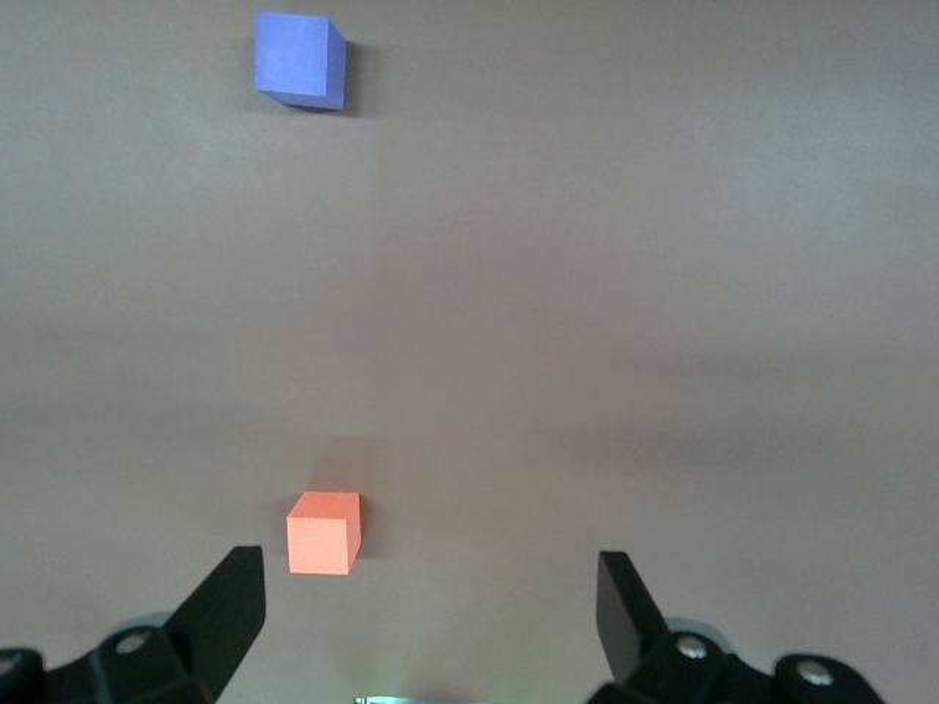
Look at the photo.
Say how far the tool tip is from the orange block @ (324,528). [m]
=> 0.441 m
Is the blue block @ (298,47) left or right of the robot hand?
=> left
Going by the picture from the wrist, should the gripper shift up or shift down to point at the blue block @ (298,47)?
=> up
How far ahead of the fingertips is the blue block @ (298,47), measured along the gripper's pointing direction? [m]
=> 0.329 m
